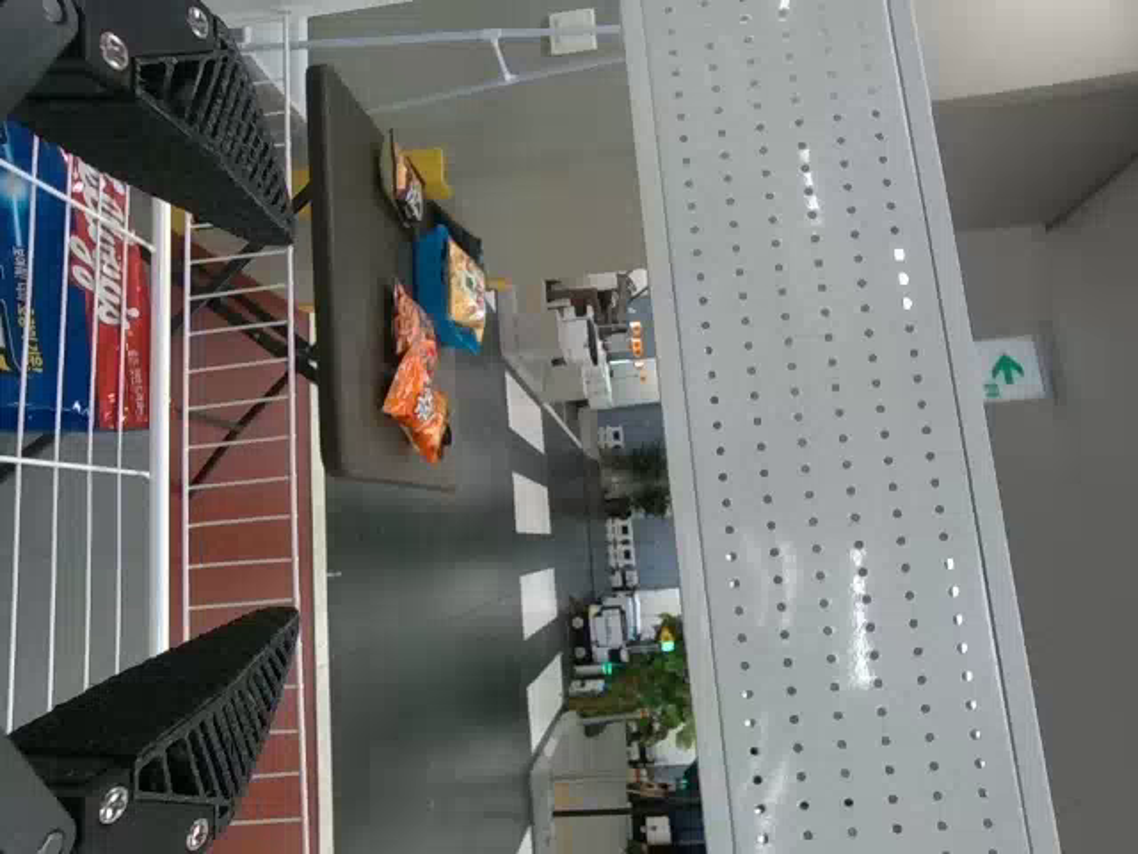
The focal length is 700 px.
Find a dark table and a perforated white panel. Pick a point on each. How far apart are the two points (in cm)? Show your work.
Dark table: pixel (356, 374), depth ≈ 124.0 cm
Perforated white panel: pixel (818, 447), depth ≈ 42.5 cm
Offset in the image plane ≈ 54.6 cm
Depth offset = 124.0 - 42.5 = 81.5 cm
Distance = √(offset in the image plane² + depth offset²) = √(54.6² + 81.5²) = 98.1 cm
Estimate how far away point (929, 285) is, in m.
0.43
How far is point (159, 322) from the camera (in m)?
0.48
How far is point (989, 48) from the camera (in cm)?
160.9
